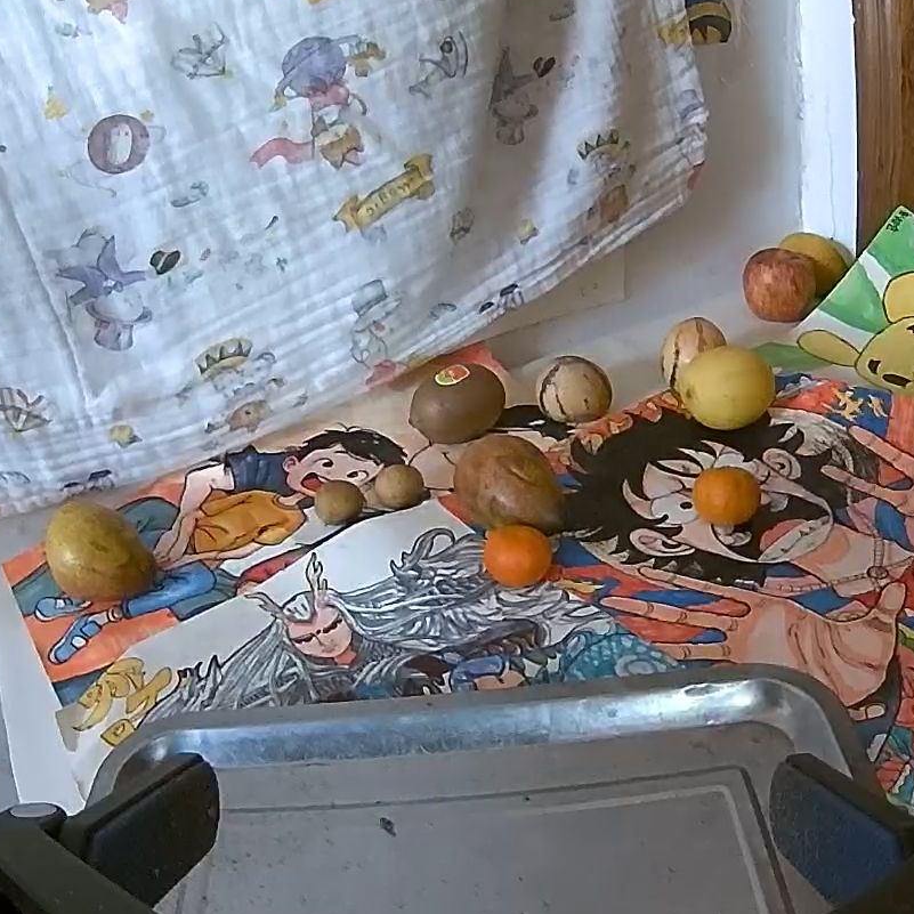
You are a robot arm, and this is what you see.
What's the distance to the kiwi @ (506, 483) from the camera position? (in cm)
Depth: 44.2 cm.

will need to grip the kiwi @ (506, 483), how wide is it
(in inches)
2.3 in

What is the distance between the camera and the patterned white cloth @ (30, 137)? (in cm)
It's 38.2 cm away.

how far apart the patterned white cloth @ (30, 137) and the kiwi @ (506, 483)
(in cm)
It's about 33.3 cm.

